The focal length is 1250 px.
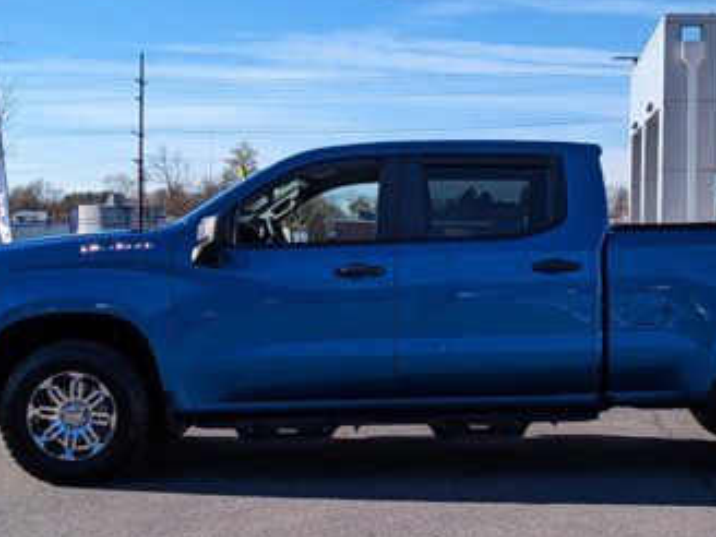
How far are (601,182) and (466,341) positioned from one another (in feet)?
4.41

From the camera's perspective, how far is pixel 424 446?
9.29 metres

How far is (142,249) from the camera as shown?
25.9ft

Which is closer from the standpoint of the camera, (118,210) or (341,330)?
(341,330)

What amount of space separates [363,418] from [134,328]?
1.53 meters

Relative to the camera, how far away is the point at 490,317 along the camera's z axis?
7652 mm

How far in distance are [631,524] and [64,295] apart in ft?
12.2

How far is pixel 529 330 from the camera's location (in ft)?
25.1

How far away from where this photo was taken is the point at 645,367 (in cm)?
766

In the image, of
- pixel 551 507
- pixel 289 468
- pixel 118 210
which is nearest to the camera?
pixel 551 507

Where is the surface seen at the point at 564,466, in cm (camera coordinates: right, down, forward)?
(140, 134, 836)

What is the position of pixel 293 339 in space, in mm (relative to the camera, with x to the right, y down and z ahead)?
(-392, 437, 7713)

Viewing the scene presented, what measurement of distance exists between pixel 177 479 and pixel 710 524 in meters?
3.46

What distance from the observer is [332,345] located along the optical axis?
7.69m

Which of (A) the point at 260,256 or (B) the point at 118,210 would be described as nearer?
(A) the point at 260,256

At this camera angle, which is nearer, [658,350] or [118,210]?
[658,350]

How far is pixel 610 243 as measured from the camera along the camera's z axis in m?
7.67

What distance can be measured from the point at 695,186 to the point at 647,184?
6.94m

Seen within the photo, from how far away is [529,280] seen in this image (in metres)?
7.61

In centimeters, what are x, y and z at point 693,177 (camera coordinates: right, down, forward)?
(682, -185, 2508)

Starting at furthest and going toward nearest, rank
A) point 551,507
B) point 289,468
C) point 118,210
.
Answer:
point 118,210, point 289,468, point 551,507

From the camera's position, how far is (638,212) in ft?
118

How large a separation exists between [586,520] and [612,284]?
161 centimetres
